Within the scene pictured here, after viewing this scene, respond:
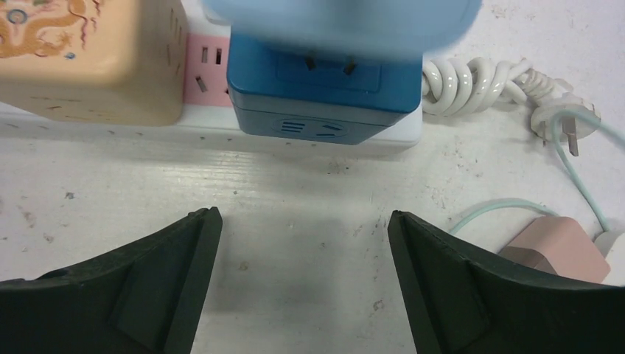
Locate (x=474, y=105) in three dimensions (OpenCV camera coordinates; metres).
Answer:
(0.089, -0.039, 0.173)

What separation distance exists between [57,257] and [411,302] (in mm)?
167

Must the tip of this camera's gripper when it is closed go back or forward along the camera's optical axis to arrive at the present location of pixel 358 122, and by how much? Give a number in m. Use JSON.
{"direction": "back", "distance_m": 0.039}

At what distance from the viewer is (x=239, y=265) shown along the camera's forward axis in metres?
0.169

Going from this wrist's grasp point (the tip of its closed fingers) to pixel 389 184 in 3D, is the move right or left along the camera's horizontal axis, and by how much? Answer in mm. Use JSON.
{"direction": "right", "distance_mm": 49}

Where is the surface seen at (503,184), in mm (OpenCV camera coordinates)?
(121, 5, 199)

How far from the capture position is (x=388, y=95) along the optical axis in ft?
0.314

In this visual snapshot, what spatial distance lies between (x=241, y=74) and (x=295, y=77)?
15mm

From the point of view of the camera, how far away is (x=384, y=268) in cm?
18.1

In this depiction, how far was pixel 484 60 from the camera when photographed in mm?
171

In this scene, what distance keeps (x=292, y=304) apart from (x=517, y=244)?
134mm

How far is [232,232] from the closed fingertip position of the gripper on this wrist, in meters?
0.045

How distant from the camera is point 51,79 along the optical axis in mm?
84

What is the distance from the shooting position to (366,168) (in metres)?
0.186

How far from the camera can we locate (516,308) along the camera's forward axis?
60 millimetres

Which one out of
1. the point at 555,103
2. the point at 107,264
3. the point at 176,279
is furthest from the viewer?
the point at 555,103

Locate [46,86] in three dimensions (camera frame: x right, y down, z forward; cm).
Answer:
(-7.3, -2.5, 8.8)

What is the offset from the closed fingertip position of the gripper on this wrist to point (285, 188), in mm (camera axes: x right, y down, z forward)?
(-11, -12, 28)

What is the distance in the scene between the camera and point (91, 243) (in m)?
0.159

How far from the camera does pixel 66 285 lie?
0.059m

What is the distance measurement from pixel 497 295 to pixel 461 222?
5.34 inches

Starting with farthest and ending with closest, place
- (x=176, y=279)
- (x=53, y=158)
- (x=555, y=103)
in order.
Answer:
1. (x=555, y=103)
2. (x=53, y=158)
3. (x=176, y=279)

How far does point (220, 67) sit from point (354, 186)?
95mm

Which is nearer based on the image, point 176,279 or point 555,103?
point 176,279

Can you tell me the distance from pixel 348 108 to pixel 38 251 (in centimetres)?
16.6

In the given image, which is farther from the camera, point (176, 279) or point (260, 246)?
point (260, 246)

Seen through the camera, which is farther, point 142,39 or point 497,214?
point 497,214
